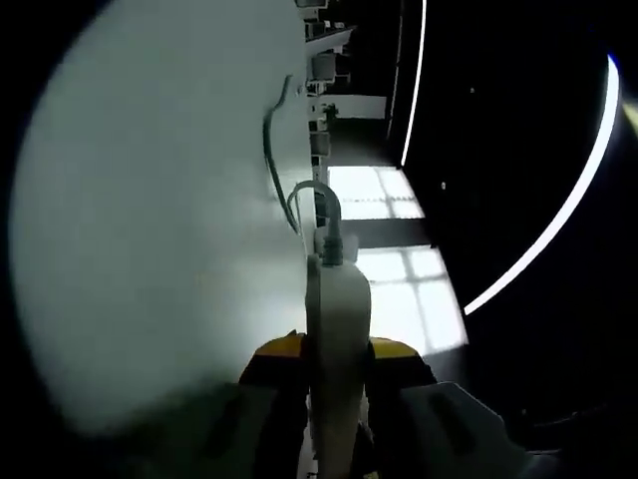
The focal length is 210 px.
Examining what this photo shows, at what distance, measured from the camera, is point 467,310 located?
2.18 metres

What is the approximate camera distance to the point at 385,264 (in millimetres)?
3041

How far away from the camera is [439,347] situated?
7.359ft

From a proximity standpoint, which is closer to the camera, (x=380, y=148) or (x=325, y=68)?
(x=325, y=68)

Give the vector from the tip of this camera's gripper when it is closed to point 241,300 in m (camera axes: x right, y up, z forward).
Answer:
(-0.061, 0.008, 0.009)

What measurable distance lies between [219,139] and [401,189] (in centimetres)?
439.9

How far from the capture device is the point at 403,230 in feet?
11.25

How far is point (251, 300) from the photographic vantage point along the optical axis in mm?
153

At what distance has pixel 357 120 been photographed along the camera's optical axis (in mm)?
5153

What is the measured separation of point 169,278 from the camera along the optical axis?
0.06 m

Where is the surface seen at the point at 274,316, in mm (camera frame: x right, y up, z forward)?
(-65, -85, 217)

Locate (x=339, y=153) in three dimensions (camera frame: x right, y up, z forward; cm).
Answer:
(15.1, 214.5, 487.4)

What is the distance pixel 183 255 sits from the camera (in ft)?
0.24

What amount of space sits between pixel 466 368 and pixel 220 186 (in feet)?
10.46

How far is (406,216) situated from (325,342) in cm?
384.4

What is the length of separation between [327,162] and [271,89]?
466.0 centimetres

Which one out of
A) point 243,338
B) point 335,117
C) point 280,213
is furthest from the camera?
point 335,117

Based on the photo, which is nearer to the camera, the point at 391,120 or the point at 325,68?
the point at 325,68

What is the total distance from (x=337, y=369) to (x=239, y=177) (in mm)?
140

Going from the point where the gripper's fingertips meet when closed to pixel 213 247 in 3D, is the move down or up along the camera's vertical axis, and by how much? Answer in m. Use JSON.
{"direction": "up", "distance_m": 0.046}

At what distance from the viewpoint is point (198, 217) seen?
86 mm

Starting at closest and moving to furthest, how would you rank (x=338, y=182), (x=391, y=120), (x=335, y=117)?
(x=335, y=117)
(x=338, y=182)
(x=391, y=120)

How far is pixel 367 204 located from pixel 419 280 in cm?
170.3

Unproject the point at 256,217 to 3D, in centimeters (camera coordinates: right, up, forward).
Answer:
(-6.8, 2.1, 17.8)

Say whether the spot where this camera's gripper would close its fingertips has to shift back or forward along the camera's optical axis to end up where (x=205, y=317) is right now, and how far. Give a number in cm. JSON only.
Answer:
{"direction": "back", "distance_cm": 4.0}

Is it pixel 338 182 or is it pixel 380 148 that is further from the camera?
pixel 380 148

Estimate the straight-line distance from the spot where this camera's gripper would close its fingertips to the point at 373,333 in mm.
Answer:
2603
